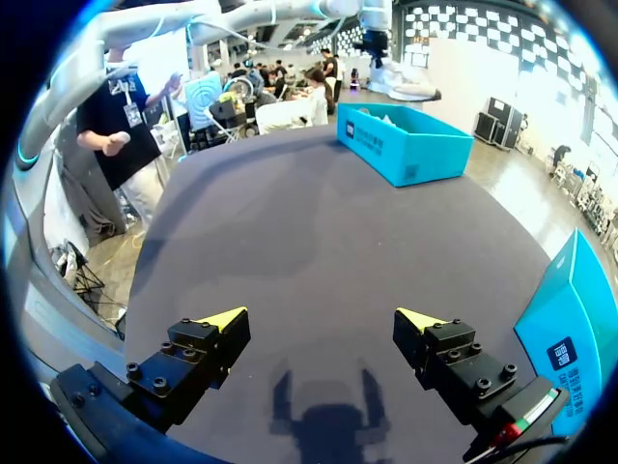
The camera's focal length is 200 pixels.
Out of pixel (x=149, y=266) and pixel (x=236, y=354), which one is the farther away?
pixel (x=149, y=266)

Out of pixel (x=378, y=245) and pixel (x=409, y=355), which one is the farther away?
pixel (x=378, y=245)

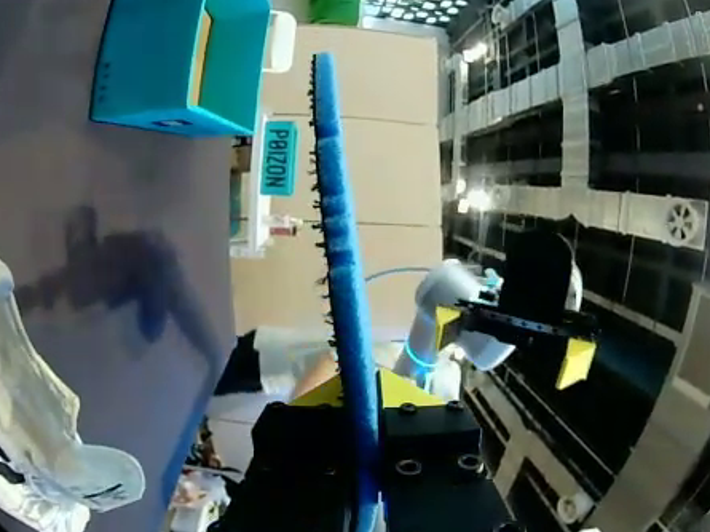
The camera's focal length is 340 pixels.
Out of pixel (x=595, y=141) and pixel (x=544, y=157), which one is the farther away?
pixel (x=544, y=157)

Out of pixel (x=635, y=289) and pixel (x=396, y=210), which one is the farther away?
pixel (x=635, y=289)

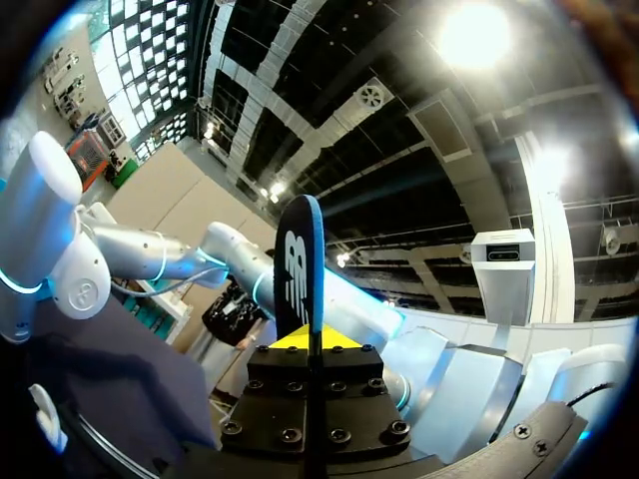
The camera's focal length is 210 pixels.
Out of pixel (x=198, y=223) and pixel (x=444, y=296), which one is the farther away?
pixel (x=444, y=296)

Out of pixel (x=445, y=321) and pixel (x=408, y=131), which one is the farther away?
pixel (x=408, y=131)

